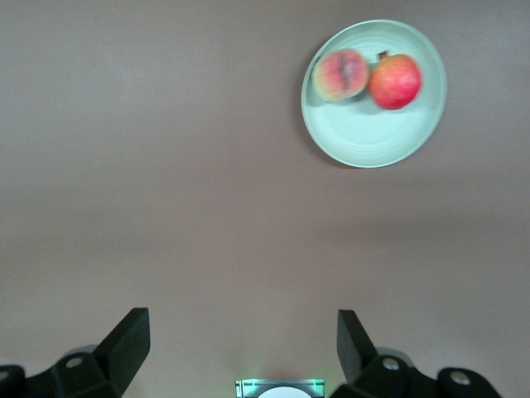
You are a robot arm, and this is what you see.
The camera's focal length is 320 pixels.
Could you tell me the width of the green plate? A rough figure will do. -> 226 mm
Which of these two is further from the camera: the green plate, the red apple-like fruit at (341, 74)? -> The green plate
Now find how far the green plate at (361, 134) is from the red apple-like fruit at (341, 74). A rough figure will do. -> 121 mm
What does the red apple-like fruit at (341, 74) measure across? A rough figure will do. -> 79 mm
